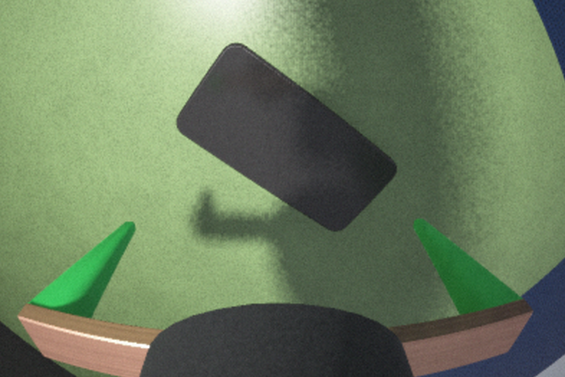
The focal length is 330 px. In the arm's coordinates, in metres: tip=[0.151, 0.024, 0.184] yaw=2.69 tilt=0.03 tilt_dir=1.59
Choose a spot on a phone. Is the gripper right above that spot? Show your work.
Phone: at (283, 138)
Spot straight below the gripper: (271, 129)
Error right in the picture ~ 0.009 m
Error up in the picture ~ -0.007 m
Picture right, in the arm's axes = (cos(yaw), sin(yaw)) = (cos(2.69), sin(2.69)) = (-0.900, 0.436)
Picture up, in the arm's axes = (-sin(yaw), cos(yaw)) = (-0.436, -0.900)
Move = error right * picture right + error up * picture up = 0.009 * (-0.900, 0.436) + (-0.007) * (-0.436, -0.900) = (-0.005, 0.010) m
Target = tip + move = (0.151, 0.024) + (-0.005, 0.010) = (0.146, 0.034) m
Length of the move = sqrt((-0.005)**2 + 0.010**2) = 0.011 m
Lined up (within 0.02 m)? 0.011 < 0.02, so yes
